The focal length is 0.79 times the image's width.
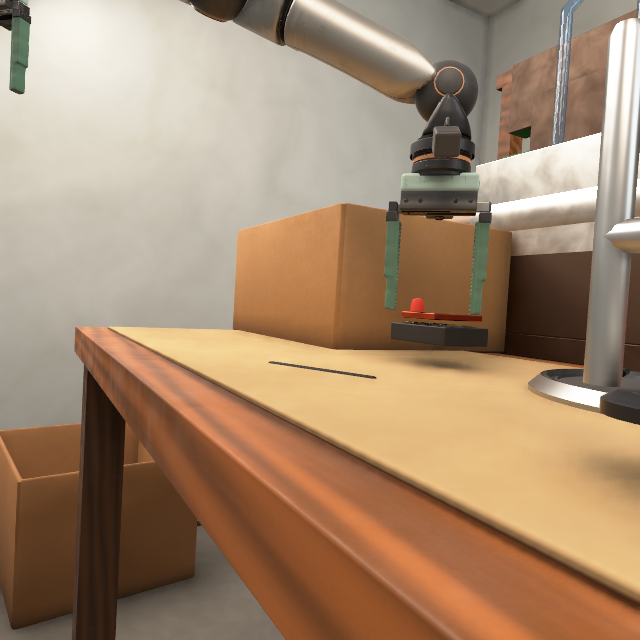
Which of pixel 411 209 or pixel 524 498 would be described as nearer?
pixel 524 498

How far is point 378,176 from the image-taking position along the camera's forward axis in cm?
297.6

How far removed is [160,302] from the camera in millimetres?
2407

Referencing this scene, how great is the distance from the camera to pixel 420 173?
55.3cm

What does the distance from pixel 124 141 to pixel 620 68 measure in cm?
239.2

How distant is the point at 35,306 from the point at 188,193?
32.96 inches

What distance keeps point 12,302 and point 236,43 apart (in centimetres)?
159.2

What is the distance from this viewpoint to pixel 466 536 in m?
0.17

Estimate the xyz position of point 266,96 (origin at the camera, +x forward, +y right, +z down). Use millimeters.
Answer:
(2610, -271, -1134)

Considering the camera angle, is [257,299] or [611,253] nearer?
[611,253]

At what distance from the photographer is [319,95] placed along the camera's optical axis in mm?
2758

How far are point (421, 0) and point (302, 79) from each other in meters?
1.01

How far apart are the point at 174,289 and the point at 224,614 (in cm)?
151.4

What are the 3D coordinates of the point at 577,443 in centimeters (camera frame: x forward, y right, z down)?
(27.2, 13.6, 6.5)

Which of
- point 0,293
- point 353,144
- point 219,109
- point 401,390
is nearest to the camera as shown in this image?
point 401,390

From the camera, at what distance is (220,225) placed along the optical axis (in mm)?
2529

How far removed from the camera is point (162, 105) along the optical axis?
236.2cm

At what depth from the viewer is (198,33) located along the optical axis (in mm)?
2424

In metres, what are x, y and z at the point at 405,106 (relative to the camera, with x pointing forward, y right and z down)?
(3.043, 0.506, -1.263)

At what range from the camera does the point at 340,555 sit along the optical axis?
0.507 ft

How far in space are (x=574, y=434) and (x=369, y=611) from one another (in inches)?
7.93

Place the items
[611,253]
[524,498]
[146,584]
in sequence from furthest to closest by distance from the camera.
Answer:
1. [146,584]
2. [611,253]
3. [524,498]

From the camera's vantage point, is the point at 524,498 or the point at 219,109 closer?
the point at 524,498
